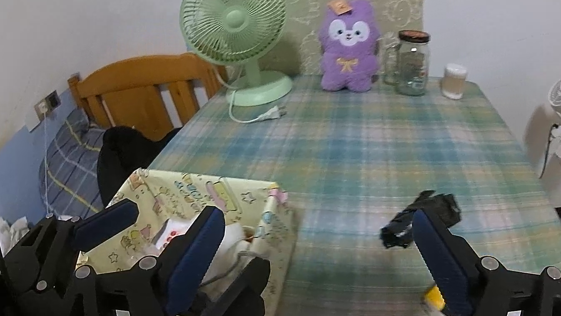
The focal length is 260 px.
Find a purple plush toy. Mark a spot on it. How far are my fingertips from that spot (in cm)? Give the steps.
Where the fingertips would meet: at (319, 210), depth ≈ 12.9 cm
Purple plush toy: at (348, 37), depth ≈ 53.8 cm
Ahead = object depth - fingertip depth = 53.8 - 12.9 = 40.9 cm
Right of the fingertips ≈ 6.8 cm
Down from the fingertips ≈ -26.3 cm
Straight-line distance = √(ahead² + right² + down²) = √(40.9² + 6.8² + (-26.3)²) = 49.1 cm
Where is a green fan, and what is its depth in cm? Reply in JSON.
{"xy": [233, 11], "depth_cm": 41.2}
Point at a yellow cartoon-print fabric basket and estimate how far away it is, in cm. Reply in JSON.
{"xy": [163, 195], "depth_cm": 27.0}
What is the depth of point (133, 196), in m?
0.248
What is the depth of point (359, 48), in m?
0.541
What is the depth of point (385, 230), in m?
0.270
